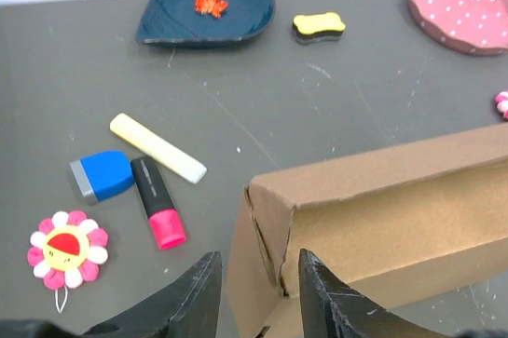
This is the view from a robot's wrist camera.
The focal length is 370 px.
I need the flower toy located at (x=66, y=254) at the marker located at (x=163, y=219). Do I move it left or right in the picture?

Right.

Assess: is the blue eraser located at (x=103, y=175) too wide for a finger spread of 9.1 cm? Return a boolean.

False

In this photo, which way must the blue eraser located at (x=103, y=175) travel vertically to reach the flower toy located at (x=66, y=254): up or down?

Down.

